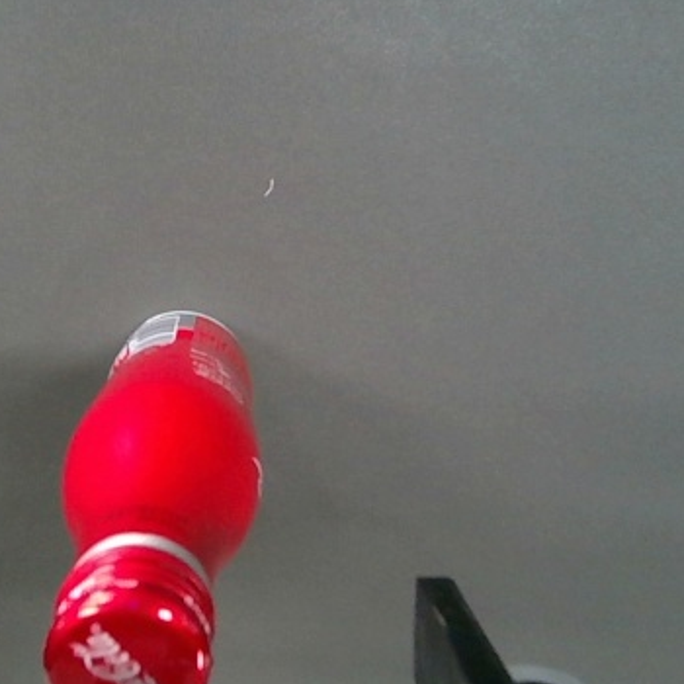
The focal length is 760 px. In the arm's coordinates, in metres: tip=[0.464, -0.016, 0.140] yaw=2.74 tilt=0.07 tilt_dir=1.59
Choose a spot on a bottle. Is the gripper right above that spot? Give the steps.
Bottle: pixel (159, 462)
Where the gripper would land: (184, 591)
Error right in the picture ≈ -0.005 m
Error up in the picture ≈ 0.023 m
Picture right, in the arm's axes = (cos(yaw), sin(yaw)) = (cos(2.74), sin(2.74)) = (-0.920, 0.391)
Picture up, in the arm's axes = (-sin(yaw), cos(yaw)) = (-0.391, -0.920)
Move = error right * picture right + error up * picture up = -0.005 * (-0.920, 0.391) + 0.023 * (-0.391, -0.920) = (-0.004, -0.023) m
Goal = tip + move = (0.464, -0.016) + (-0.004, -0.023) = (0.460, -0.039) m
Length of the move = sqrt((-0.004)^2 + (-0.023)^2) = 0.023 m
Lined up (within 0.02 m)? 0.023 >= 0.02, so no
